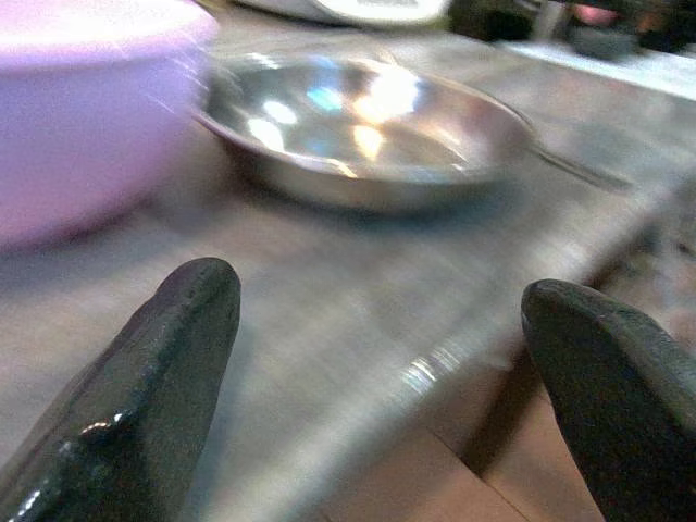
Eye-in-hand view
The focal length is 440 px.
How far does point (280, 152) lie from the point of view of this shot? Reply in plain English. Answer: Around 6.4 inches.
Depth check: which is nearer the camera, point (346, 87) or point (352, 310)? Reply in plain English. Answer: Closer: point (352, 310)
How far into the scene is point (228, 497), counting from the camera? Reply in plain English. Answer: Point (228, 497) sits about 3.4 inches away.
When you look at this photo, can you tell me which of the two, point (546, 326) or point (139, 246), is positioned farther away from the camera that took it? Reply in plain English. Answer: Point (139, 246), it's more distant.
Point (389, 88) is how far from the camera? Reply in plain English. Answer: Maybe 10.1 inches.
How far from point (139, 246) is point (346, 87)? Reply in plain English. Answer: Roughly 6.2 inches.
